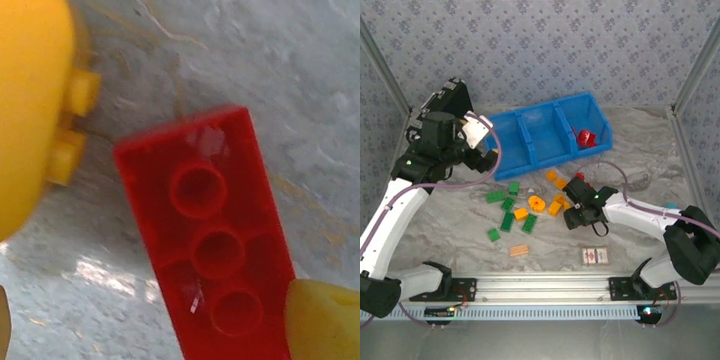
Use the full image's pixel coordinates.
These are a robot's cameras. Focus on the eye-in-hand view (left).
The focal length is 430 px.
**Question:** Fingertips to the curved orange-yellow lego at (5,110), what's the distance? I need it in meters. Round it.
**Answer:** Approximately 0.05 m.

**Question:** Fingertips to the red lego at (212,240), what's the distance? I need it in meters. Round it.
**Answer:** Approximately 0.02 m.

